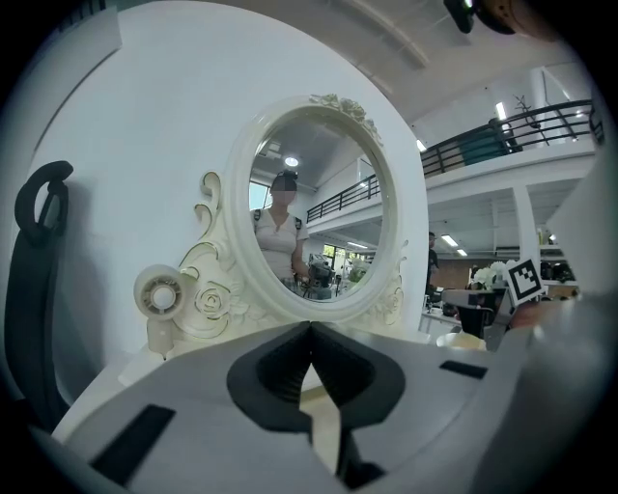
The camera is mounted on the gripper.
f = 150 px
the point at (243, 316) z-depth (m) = 0.255
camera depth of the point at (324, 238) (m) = 0.407
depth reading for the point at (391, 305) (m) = 0.441
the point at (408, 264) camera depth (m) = 0.568
